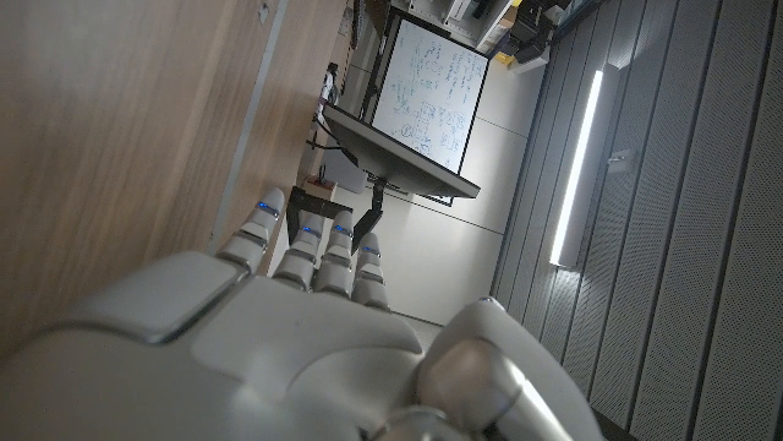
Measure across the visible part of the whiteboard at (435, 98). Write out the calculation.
True size ≈ 75.9 cm
Edge pixels: (383, 83), (474, 109)
Apparent size = √((474 − 383)² + (109 − 83)²) = 95 px
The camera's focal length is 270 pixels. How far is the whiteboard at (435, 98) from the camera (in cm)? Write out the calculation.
Distance from the camera = focal length × true size / apparent size = 270 × 75.9 / 95 = 215.7 cm
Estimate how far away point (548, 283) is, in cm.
186.3
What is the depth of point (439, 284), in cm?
240.3
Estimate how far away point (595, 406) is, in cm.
136.9
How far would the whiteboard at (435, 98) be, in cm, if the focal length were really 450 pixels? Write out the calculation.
Distance from the camera = focal length × true size / apparent size = 450 × 75.9 / 95 = 359.5 cm
